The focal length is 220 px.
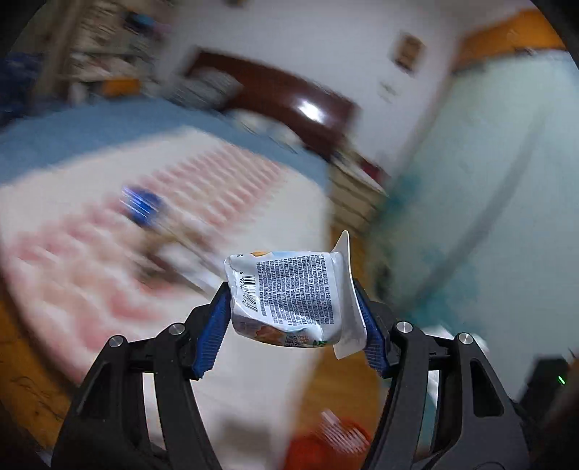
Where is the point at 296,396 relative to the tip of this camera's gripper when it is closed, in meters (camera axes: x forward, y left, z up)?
(0.140, -0.012, -0.207)

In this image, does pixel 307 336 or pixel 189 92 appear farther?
pixel 189 92

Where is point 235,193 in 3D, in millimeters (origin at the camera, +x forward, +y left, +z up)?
(688, 168, 130)

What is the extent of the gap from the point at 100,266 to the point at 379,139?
80.63 inches

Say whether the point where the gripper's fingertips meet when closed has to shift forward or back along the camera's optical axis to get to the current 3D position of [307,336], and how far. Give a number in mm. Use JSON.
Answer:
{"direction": "back", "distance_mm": 33}

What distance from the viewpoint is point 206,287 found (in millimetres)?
352

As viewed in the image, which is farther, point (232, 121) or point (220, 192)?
point (232, 121)

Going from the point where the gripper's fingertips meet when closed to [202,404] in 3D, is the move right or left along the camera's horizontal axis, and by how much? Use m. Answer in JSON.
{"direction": "left", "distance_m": 0.099}

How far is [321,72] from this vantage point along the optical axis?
1.542 metres

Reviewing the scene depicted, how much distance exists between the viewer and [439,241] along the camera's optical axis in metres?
0.930

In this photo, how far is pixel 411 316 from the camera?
89.0 centimetres

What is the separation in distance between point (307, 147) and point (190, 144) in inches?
44.36

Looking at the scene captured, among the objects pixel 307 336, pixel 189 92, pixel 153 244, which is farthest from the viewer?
pixel 189 92

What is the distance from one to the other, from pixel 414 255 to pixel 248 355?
1115 millimetres

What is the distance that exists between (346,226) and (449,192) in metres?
0.996

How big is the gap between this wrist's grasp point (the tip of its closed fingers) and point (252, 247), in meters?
0.389

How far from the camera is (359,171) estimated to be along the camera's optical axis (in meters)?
1.732

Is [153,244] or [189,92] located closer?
[153,244]

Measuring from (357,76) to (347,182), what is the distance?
97.5 cm

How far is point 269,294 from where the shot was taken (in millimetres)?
109

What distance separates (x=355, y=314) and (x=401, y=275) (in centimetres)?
121.5

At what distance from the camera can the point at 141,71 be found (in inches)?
54.94

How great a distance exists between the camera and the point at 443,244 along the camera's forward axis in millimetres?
888

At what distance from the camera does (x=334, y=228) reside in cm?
189.1

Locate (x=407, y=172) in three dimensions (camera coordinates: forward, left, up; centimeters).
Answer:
(158.4, -96.1, 50.3)

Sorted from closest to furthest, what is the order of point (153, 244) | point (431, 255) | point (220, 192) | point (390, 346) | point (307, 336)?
point (390, 346), point (307, 336), point (153, 244), point (220, 192), point (431, 255)

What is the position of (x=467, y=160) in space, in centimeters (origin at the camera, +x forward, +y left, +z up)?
(87.3, -97.1, 40.5)
